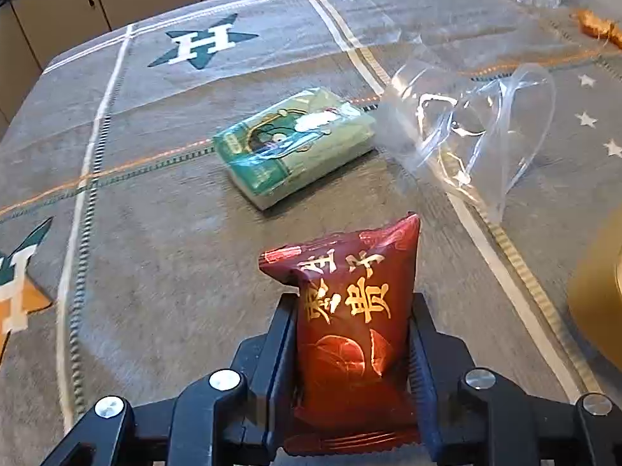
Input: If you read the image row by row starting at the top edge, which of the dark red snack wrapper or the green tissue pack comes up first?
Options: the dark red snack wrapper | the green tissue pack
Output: the green tissue pack
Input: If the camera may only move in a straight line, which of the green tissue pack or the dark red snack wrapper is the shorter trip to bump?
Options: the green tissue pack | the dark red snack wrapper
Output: the dark red snack wrapper
